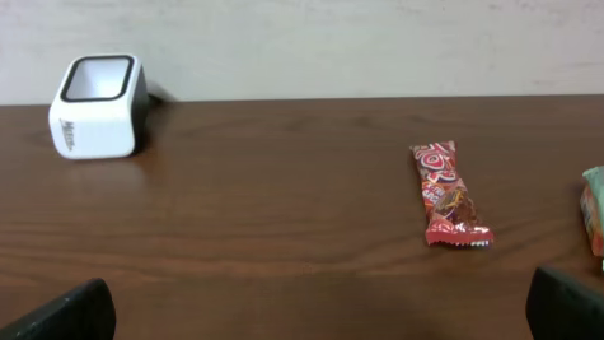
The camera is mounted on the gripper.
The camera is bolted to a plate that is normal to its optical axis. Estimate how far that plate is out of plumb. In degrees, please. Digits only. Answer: 33
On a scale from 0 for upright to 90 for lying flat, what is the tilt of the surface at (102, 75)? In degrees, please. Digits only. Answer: 69
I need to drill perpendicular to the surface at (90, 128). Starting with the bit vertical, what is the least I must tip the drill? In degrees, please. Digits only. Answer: 88
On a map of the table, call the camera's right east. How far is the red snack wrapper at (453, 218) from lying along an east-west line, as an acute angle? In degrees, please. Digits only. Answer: 87
